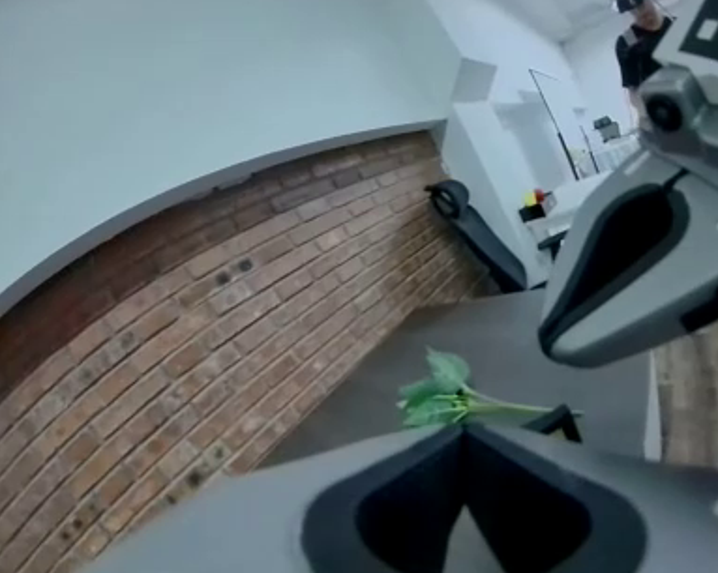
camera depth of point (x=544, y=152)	73.9 in
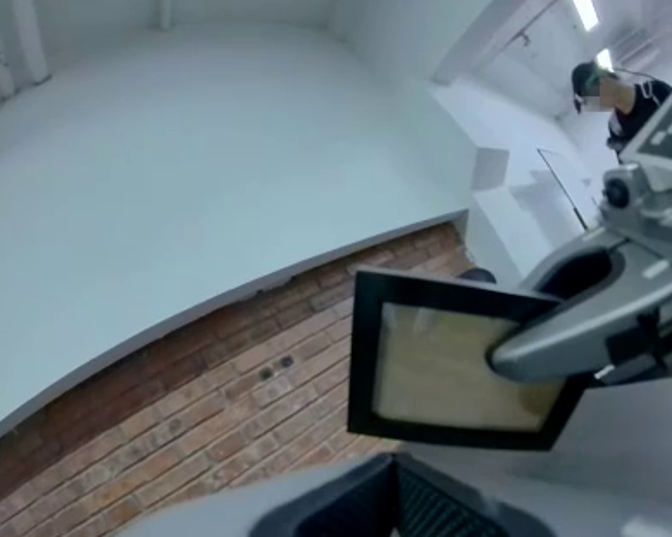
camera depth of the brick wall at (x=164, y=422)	22.1 in
